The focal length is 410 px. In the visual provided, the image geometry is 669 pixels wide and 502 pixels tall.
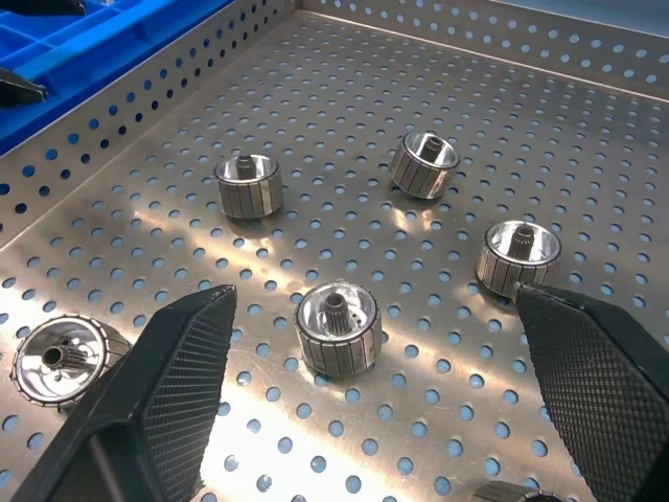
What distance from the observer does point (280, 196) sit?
0.251 meters

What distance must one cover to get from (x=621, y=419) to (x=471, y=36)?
0.371 m

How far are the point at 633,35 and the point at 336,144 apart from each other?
237 millimetres

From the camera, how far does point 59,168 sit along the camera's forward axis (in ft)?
0.805

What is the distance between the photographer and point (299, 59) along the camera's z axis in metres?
0.356

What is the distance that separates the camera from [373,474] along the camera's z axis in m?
0.169

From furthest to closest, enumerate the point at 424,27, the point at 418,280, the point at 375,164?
the point at 424,27 → the point at 375,164 → the point at 418,280

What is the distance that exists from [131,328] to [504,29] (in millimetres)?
359

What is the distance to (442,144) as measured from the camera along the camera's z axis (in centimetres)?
25.6

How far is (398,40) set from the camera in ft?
1.243

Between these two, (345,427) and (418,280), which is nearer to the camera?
(345,427)

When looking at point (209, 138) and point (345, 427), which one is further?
point (209, 138)

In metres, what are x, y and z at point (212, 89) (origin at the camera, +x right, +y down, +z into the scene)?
(-0.092, -0.128, 0.328)

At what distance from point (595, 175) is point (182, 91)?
30.0cm

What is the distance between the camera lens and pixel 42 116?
243 mm

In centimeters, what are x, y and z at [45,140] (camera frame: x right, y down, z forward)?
(-15.9, -6.1, 23.1)

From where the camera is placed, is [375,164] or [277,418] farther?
[375,164]

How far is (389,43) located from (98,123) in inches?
10.05

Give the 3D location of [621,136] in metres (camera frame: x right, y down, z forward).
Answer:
(0.213, -0.083, 0.298)

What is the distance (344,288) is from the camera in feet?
0.640

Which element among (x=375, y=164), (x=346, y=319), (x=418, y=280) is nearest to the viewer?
(x=346, y=319)

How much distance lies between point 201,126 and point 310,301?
0.592 feet

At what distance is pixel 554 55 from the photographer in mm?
339
